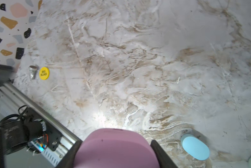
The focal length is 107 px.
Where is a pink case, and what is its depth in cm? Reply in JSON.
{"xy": [115, 148], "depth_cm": 7.1}
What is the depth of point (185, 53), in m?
0.297
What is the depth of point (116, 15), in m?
0.361
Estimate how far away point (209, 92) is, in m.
0.276
